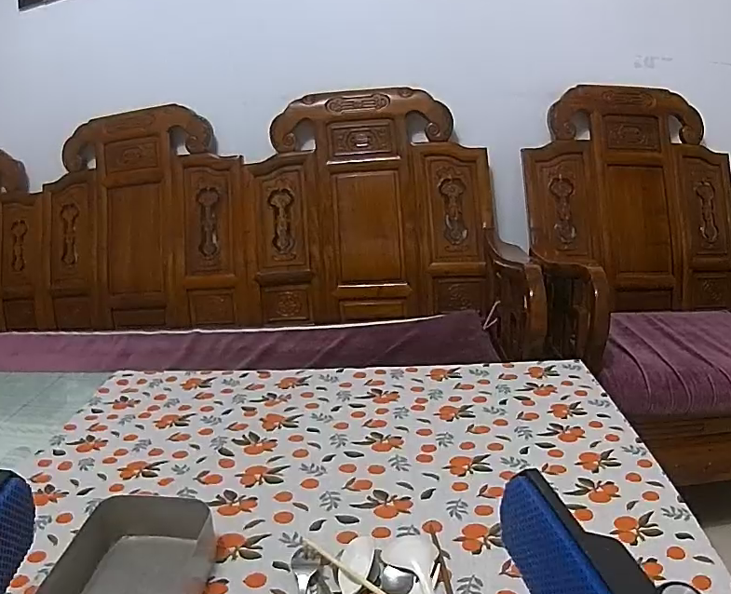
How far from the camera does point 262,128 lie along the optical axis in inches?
64.18

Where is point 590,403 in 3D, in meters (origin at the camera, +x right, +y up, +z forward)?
(0.339, -0.152, 0.797)

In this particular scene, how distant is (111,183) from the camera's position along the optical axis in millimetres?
1644

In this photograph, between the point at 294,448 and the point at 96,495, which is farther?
the point at 294,448

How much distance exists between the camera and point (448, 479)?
63.5 cm

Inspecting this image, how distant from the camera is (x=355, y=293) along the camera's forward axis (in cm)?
159.2

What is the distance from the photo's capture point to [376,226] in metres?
1.594

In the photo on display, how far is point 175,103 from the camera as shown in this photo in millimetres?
1624

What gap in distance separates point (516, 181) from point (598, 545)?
1617 mm

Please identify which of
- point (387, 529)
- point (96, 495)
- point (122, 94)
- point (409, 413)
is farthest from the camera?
point (122, 94)

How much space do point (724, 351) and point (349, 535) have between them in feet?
3.477

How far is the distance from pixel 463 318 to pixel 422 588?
108.9 centimetres

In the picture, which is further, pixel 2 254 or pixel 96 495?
pixel 2 254

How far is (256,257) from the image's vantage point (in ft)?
5.306

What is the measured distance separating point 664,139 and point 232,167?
1302 millimetres

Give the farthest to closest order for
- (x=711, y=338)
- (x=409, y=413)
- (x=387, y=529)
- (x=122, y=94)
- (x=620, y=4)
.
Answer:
(x=122, y=94) → (x=620, y=4) → (x=711, y=338) → (x=409, y=413) → (x=387, y=529)

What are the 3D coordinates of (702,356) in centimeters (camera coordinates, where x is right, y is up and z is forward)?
(76.9, -12.2, 113.0)

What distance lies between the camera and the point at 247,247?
162.0 centimetres

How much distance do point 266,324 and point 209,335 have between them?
6.93 inches

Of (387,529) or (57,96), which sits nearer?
(387,529)

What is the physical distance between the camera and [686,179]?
1.511 metres

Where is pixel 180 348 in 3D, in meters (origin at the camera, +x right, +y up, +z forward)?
(-0.479, -0.134, 1.429)

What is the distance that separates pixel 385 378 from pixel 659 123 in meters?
1.228
